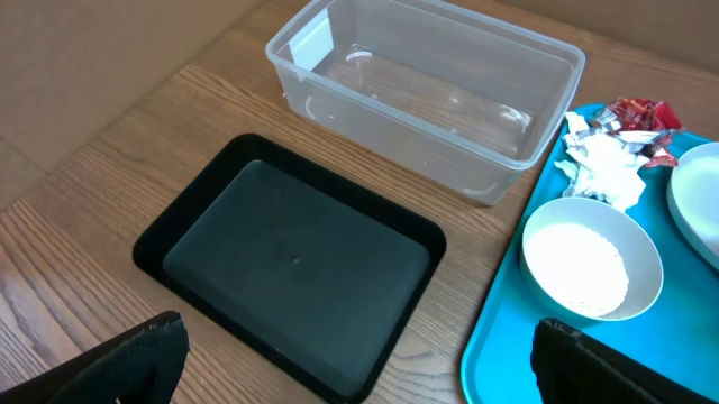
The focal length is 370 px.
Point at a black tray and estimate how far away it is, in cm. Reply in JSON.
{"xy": [300, 258], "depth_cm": 39.0}
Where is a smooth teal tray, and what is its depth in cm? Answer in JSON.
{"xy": [667, 338], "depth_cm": 33.6}
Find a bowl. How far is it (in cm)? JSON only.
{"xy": [580, 211], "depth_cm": 37.1}
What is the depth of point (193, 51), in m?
0.549
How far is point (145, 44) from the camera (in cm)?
48.3
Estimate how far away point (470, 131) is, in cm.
46.6
